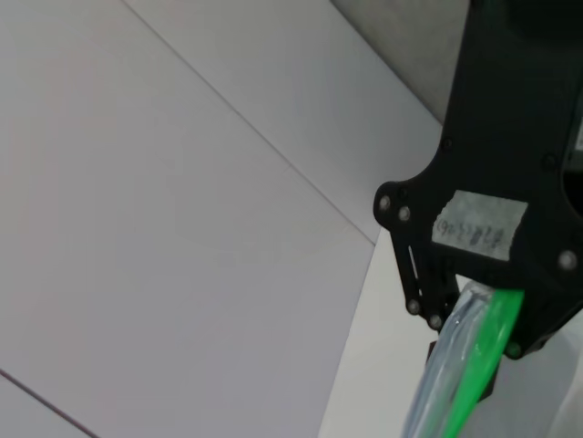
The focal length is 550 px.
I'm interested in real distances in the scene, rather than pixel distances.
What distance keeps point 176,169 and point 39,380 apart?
0.226m

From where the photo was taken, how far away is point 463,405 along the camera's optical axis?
0.130 metres

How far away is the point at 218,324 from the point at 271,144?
230mm

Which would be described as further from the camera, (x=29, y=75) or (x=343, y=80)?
(x=343, y=80)

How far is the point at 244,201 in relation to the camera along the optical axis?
58.0 cm

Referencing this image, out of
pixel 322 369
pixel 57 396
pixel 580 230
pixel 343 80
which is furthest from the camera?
pixel 343 80

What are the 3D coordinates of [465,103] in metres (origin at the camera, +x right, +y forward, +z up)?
(0.047, 0.145, 0.031)

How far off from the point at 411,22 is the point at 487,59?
2.665 feet

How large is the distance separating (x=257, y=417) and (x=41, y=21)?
1.315ft

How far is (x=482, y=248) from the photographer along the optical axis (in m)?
0.142

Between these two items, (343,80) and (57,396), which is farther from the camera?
(343,80)

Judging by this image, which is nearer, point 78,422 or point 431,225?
point 431,225

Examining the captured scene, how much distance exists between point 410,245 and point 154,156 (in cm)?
40.4

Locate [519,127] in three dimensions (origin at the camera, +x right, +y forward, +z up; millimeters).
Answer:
(57, 136, 23)

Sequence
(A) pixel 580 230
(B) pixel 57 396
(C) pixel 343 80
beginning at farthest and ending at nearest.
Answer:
(C) pixel 343 80 > (B) pixel 57 396 > (A) pixel 580 230

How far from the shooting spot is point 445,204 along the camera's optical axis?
0.490 feet

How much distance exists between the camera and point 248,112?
63.2 cm

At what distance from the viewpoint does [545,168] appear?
13.2 cm

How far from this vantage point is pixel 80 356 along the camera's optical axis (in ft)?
1.367

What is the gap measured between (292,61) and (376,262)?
0.283m

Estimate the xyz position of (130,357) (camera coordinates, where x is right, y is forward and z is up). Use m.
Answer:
(-0.122, 0.442, -0.107)

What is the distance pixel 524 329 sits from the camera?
0.453 ft

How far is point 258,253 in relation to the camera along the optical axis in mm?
568
